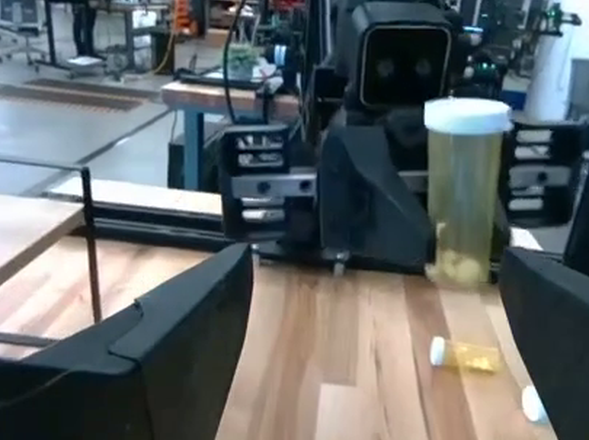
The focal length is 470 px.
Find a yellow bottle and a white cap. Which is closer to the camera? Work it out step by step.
Yellow bottle: pixel (461, 356), depth ≈ 46.0 cm
White cap: pixel (461, 116), depth ≈ 14.2 cm
Compare the depths: 14.2 < 46.0
Answer: white cap
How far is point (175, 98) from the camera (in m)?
1.546
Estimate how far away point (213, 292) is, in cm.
7.9
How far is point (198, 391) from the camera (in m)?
0.074
